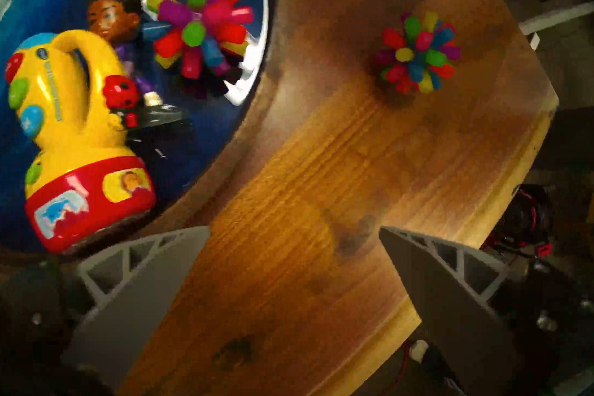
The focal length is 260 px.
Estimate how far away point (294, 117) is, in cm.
24.2
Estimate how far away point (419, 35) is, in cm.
20.1
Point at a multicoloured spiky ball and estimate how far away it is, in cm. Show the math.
Pixel: (418, 57)
Opposite edges: (375, 57), (460, 49)
Apparent size = sqrt((460 - 375)^2 + (57 - 49)^2) = 85 px
Real size ≈ 7.3 cm
Distance = focal length * real size / apparent size = 260 * 7.3 / 85 = 22.3 cm
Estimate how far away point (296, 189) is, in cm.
24.4
